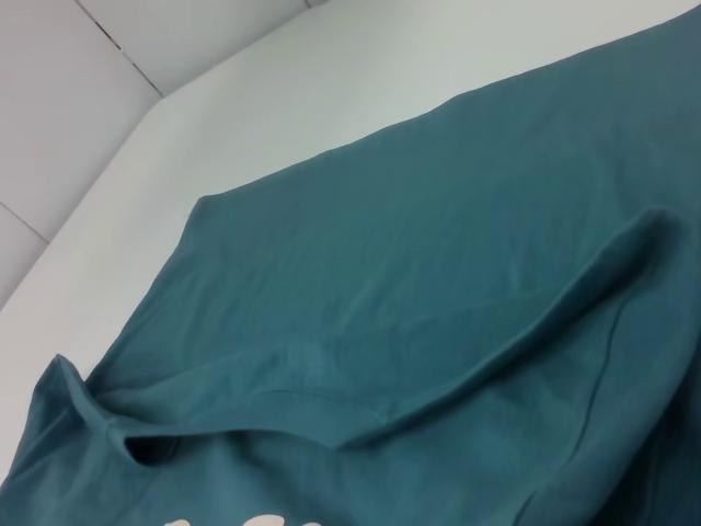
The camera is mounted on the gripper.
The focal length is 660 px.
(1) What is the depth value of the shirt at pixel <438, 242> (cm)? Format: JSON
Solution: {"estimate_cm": 42.1}
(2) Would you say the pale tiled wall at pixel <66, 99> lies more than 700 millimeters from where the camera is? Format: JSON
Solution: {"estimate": true}
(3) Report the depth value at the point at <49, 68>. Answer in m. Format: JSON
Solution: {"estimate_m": 1.090}
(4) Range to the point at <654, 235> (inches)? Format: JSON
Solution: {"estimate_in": 12.4}
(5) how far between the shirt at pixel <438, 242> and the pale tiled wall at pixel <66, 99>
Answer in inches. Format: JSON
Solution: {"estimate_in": 35.7}
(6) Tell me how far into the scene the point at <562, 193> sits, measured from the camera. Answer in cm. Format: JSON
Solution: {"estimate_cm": 38.1}
